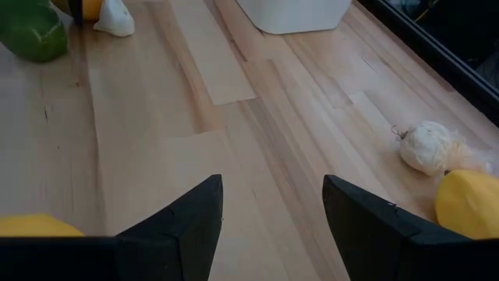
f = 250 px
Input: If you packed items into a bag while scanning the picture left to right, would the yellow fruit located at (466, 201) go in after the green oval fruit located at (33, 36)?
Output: Yes
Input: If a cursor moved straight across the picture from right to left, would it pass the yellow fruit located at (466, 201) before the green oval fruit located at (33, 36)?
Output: Yes
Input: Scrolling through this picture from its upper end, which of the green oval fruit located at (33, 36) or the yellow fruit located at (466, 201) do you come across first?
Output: The green oval fruit
